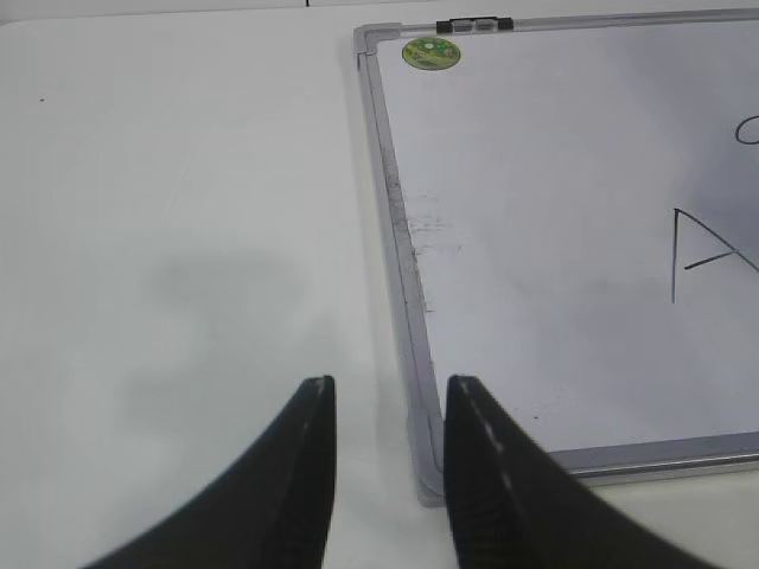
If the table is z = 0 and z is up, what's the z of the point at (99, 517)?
Approximately 0.0 inches

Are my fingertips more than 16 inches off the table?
No

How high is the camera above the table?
Approximately 12.3 inches

